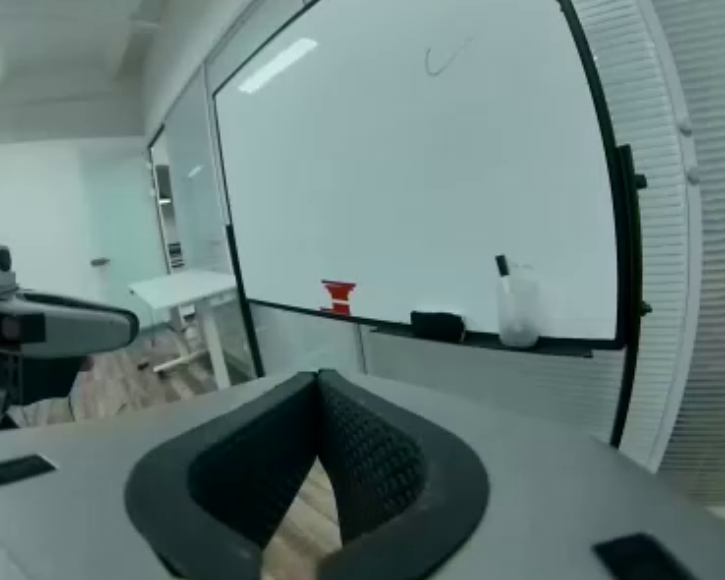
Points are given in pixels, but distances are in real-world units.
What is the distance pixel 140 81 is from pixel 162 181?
128.7 cm

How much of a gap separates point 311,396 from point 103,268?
143.45 inches

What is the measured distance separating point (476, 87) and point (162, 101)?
114.15 inches

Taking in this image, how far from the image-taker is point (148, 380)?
211.7cm

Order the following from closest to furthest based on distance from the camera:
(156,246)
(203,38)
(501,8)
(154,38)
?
(501,8) → (203,38) → (154,38) → (156,246)

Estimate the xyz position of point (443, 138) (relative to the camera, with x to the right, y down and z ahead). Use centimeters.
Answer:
(16.6, -29.0, 52.8)

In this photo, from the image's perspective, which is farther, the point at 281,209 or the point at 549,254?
the point at 281,209

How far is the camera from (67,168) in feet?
6.666

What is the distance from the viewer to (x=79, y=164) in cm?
211.1

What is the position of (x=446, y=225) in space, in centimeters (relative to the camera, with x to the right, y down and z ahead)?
(17.3, -12.7, 58.7)

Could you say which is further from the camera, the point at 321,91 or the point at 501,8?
the point at 321,91

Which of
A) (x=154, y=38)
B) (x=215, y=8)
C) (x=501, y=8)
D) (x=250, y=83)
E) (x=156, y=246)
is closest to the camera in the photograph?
(x=501, y=8)

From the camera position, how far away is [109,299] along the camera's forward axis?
2.603 meters

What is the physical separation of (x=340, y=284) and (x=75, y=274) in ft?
10.710

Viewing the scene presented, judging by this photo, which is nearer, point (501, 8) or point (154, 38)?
point (501, 8)

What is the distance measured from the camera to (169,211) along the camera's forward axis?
113.75 inches

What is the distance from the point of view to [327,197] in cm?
75.8

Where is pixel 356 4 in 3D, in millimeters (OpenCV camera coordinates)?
(4, -667, 504)

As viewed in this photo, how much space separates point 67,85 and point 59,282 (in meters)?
2.163

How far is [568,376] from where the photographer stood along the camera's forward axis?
2.384 feet

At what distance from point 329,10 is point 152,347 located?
334.6cm

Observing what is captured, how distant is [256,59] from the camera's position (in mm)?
753

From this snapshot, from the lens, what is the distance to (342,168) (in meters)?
0.694
